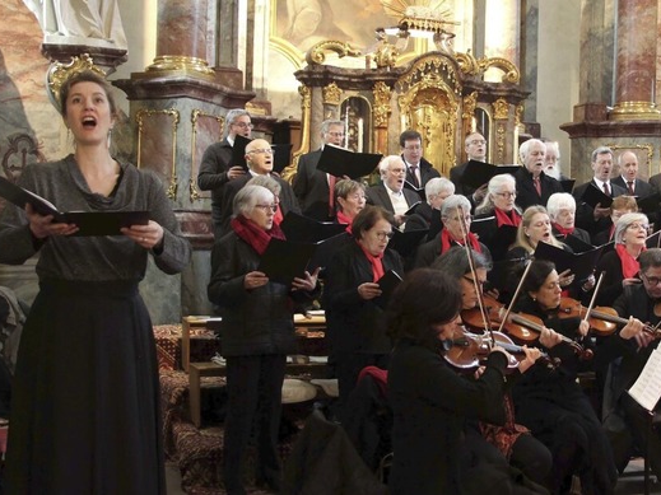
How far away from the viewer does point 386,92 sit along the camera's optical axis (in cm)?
1106

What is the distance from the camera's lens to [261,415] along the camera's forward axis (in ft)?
18.9

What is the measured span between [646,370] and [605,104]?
7.97m

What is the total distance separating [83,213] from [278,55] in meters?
9.17

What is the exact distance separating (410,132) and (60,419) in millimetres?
5753

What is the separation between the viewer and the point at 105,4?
865 centimetres

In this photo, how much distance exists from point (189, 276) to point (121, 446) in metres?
5.50

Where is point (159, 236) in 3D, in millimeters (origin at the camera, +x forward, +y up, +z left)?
(3270, 34, 503)

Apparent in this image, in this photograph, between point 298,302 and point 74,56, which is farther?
point 74,56

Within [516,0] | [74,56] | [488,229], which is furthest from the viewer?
[516,0]

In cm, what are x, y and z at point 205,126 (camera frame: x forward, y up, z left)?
(903, 98, 101)

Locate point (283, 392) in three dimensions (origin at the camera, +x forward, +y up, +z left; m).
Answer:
(6.28, -0.82, 0.27)

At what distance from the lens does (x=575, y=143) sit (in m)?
12.7

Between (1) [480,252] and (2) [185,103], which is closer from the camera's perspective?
(1) [480,252]

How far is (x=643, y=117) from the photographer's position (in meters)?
12.0

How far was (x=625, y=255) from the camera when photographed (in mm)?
7048

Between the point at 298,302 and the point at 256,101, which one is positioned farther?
the point at 256,101

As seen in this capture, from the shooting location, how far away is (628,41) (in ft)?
40.0

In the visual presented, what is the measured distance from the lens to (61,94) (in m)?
3.46

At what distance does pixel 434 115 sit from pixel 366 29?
170cm

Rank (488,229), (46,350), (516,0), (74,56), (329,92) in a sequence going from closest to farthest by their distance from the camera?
(46,350) → (488,229) → (74,56) → (329,92) → (516,0)

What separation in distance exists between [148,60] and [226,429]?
17.2ft

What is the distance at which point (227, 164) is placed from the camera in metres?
7.86
